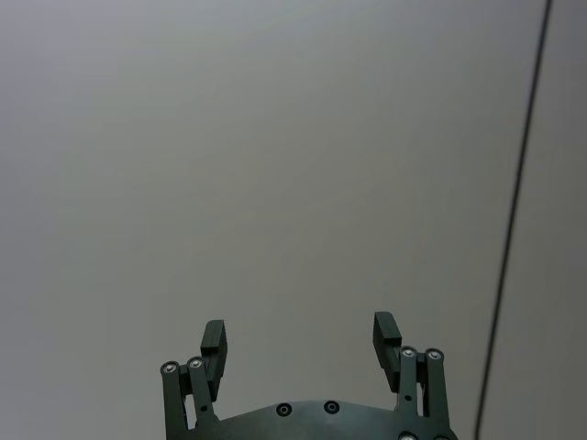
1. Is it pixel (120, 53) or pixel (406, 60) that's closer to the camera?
It looks like pixel (406, 60) is nearer.
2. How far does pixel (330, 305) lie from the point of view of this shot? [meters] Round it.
Roughly 0.33 metres.
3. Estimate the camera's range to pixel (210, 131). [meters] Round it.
Maybe 0.35 metres.
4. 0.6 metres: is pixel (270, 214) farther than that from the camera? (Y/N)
N
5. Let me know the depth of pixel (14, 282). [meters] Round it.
Estimated at 0.42 metres.
